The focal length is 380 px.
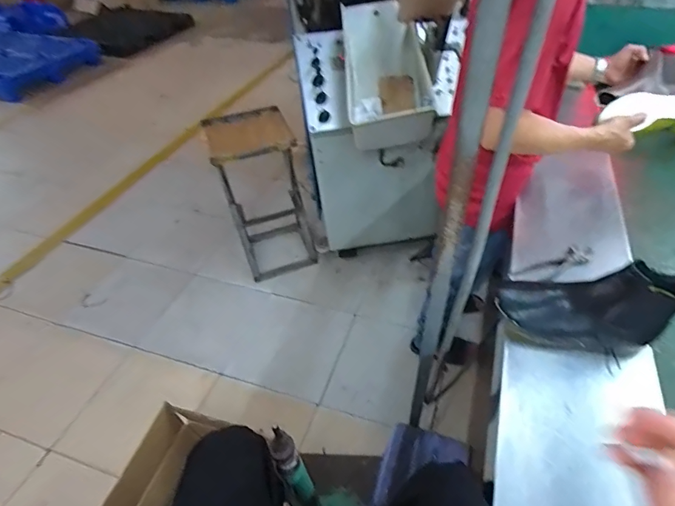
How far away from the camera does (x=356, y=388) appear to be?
4.899 ft

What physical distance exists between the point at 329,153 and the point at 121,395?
1.170m

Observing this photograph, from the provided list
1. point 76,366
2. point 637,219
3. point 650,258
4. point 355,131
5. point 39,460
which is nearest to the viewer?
point 650,258

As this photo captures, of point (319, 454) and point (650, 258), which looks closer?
point (650, 258)

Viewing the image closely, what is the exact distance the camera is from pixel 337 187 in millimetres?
1567

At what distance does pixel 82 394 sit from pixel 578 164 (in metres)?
1.830

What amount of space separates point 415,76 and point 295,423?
1.251 meters

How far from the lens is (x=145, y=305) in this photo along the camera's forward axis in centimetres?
179.8

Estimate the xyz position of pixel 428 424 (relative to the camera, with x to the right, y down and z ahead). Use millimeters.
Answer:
(316, 583, 1271)

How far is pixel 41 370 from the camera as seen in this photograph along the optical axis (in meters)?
1.528

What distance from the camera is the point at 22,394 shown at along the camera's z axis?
1484 mm

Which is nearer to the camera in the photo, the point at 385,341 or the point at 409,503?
the point at 409,503

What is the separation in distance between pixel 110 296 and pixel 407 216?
4.551 feet

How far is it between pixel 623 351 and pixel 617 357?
0.050 ft

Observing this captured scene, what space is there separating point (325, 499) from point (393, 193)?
112.3 cm

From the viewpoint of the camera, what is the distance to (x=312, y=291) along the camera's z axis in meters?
1.784

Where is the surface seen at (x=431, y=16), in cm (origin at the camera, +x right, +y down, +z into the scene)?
(25.3, -63.0, 99.2)

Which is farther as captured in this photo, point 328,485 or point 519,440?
point 328,485

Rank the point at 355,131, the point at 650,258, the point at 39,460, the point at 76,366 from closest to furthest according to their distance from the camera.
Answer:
the point at 650,258 < the point at 355,131 < the point at 39,460 < the point at 76,366

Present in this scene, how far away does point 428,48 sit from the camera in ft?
3.796

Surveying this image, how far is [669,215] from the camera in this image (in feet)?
2.746

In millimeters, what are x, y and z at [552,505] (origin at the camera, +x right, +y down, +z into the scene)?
(277, 323, 463)

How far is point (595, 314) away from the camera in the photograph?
573 mm
